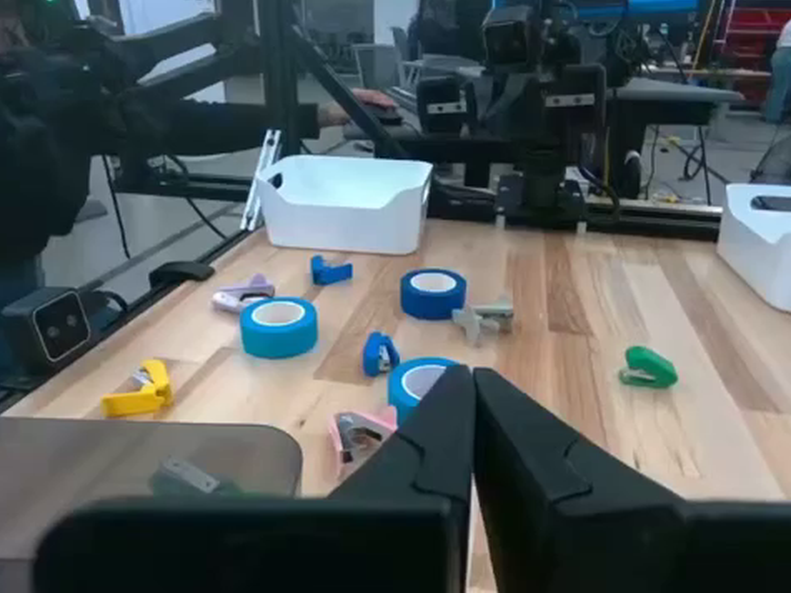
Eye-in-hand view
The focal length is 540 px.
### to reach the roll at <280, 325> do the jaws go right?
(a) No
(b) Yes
a

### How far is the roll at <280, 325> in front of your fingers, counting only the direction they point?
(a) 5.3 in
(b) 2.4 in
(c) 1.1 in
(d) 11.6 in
d

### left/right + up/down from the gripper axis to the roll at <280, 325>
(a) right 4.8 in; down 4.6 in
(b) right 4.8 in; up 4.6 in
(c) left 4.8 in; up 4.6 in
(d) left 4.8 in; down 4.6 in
d

